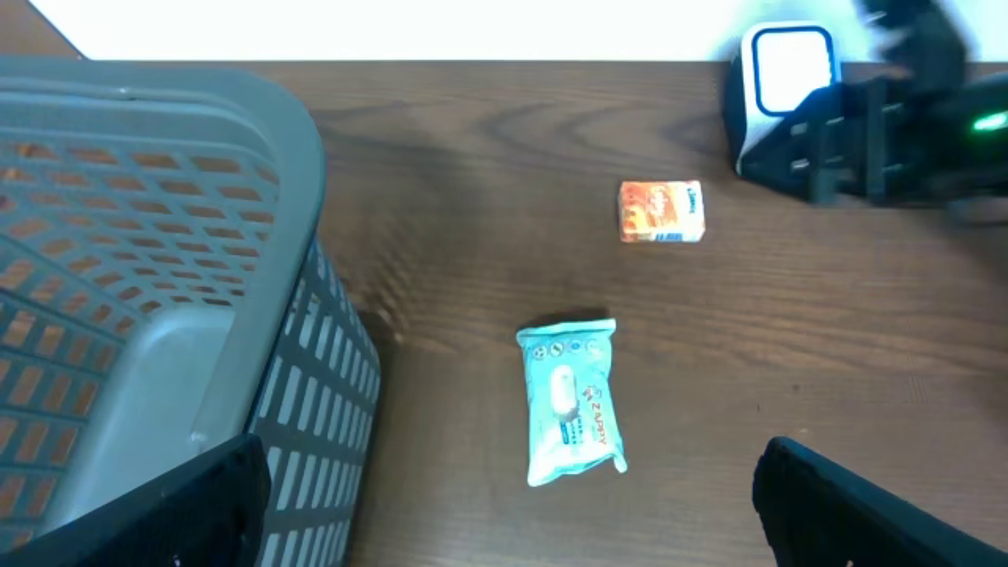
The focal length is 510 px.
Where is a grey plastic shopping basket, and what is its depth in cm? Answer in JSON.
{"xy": [183, 337], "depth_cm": 46.0}
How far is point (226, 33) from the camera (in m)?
0.59
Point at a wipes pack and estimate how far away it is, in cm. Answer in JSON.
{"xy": [575, 440], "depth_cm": 39.2}
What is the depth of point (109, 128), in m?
0.24
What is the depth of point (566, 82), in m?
0.58
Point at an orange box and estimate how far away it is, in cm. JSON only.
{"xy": [659, 203], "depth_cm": 47.6}
